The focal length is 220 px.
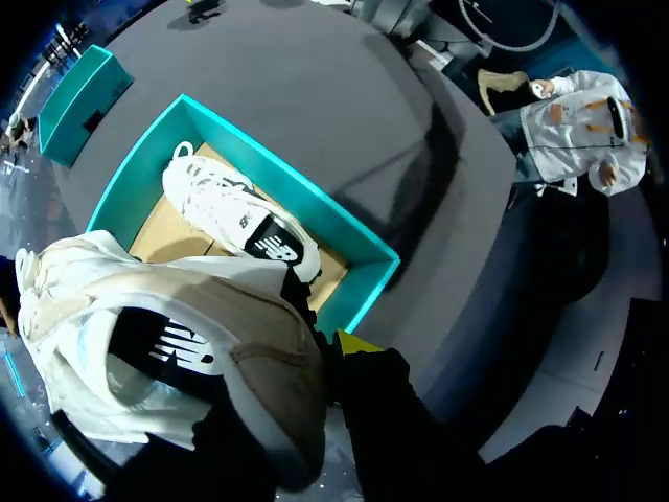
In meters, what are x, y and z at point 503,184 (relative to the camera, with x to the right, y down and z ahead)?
(0.510, -0.190, 0.469)

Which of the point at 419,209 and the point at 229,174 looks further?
the point at 419,209

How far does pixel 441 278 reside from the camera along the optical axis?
42.0cm

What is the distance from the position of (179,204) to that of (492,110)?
1.996 m

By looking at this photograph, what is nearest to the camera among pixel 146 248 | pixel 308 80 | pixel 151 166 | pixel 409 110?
pixel 151 166

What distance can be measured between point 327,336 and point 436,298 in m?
0.275

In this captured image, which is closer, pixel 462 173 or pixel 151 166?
pixel 151 166

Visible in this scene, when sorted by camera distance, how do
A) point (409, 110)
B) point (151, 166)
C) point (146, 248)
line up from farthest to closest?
point (409, 110)
point (146, 248)
point (151, 166)

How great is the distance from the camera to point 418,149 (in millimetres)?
415

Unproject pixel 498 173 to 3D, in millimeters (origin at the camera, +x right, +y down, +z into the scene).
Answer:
(490, -222, 466)

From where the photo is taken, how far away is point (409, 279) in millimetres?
404

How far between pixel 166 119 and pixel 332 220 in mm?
277

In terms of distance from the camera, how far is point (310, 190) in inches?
9.10

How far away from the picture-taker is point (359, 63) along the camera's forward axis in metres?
0.396

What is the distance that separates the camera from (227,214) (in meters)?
0.244

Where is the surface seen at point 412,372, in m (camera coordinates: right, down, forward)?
(0.188, 0.271, 0.410)

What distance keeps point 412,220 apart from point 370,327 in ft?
0.725

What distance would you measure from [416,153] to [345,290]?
32.4 centimetres

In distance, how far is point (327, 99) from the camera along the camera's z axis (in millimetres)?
381

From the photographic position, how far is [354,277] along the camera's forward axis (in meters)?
0.327

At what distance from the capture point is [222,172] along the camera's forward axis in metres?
0.278

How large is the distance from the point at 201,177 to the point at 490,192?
0.641m

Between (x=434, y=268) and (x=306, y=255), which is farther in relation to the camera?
(x=434, y=268)
